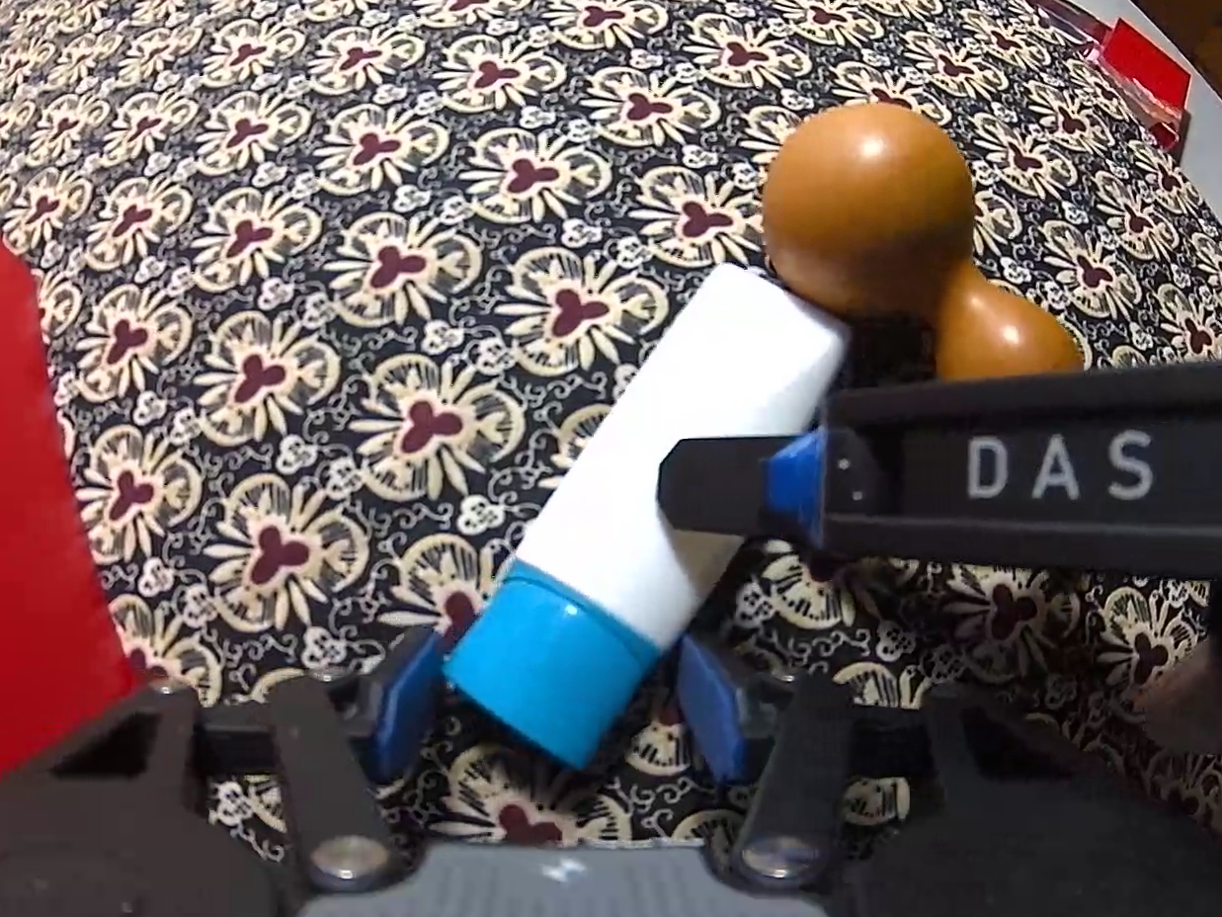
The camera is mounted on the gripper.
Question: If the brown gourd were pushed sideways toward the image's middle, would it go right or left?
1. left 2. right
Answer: 1

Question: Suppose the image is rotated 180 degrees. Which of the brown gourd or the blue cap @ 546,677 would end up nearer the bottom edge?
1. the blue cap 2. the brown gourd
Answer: 2

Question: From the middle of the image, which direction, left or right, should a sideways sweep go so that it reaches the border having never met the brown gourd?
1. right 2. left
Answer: 2

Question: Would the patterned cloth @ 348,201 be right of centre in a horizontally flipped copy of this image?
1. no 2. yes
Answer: 2

